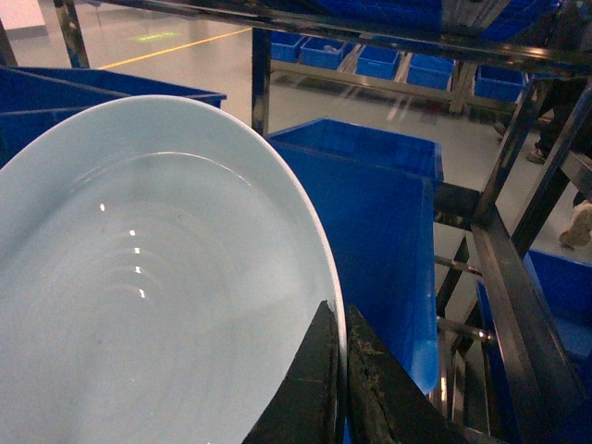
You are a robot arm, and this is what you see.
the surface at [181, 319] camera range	0.13 metres.
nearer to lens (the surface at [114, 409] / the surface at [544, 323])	The surface at [114, 409].
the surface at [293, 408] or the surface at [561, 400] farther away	The surface at [561, 400].
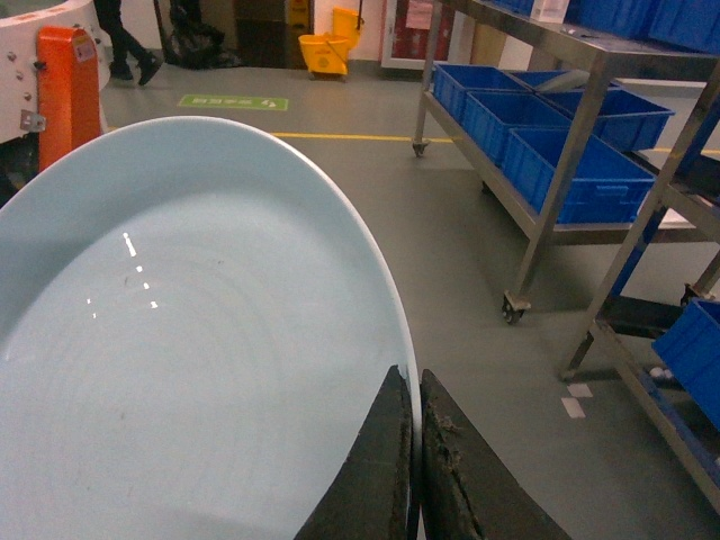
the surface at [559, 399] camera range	1.37 metres.
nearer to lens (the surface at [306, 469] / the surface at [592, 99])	The surface at [306, 469].
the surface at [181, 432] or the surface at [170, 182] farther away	The surface at [170, 182].
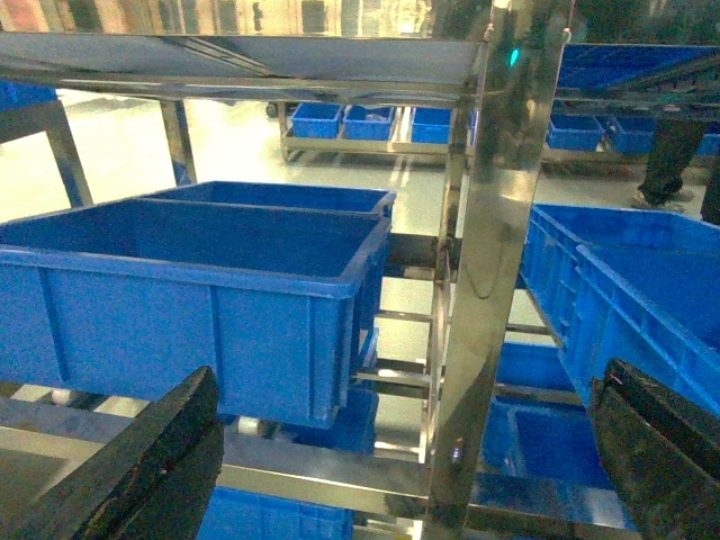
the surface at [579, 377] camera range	0.56 metres.
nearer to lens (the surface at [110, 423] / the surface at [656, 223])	The surface at [110, 423].
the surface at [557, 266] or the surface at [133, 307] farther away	The surface at [557, 266].
